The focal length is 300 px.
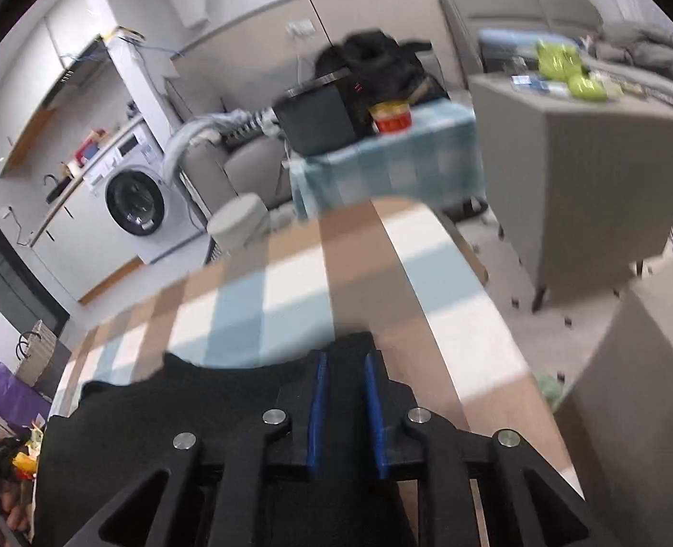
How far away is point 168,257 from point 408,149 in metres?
1.71

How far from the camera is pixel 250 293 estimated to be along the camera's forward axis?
0.29 m

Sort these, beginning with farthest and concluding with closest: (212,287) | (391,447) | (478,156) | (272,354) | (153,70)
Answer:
1. (153,70)
2. (478,156)
3. (212,287)
4. (272,354)
5. (391,447)

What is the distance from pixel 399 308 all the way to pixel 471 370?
7.0 cm

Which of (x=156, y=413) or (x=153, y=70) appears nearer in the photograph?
(x=156, y=413)

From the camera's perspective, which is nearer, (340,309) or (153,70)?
(340,309)

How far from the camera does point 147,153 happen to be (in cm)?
138.3

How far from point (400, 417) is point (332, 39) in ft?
7.30

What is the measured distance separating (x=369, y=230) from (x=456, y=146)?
63.1 cm

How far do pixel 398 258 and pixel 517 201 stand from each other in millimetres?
447

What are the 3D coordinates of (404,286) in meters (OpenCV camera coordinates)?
(0.052, 0.010, 0.218)

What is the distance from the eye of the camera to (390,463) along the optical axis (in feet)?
0.20

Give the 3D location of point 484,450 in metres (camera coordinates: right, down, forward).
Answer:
(0.039, 0.046, 0.060)

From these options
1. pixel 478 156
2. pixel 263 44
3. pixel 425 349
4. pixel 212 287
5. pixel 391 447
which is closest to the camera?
pixel 391 447

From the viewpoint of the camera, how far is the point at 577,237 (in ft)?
1.32

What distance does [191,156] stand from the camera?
125.8 centimetres

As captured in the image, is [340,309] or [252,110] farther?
[252,110]

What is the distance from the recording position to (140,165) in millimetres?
1399

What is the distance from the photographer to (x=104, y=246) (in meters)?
1.74

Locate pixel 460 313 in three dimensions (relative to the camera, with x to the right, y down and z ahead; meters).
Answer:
(0.083, 0.026, 0.181)

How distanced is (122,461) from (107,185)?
1.92 m

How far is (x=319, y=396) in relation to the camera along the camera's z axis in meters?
0.09

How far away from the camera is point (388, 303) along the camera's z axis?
0.21m
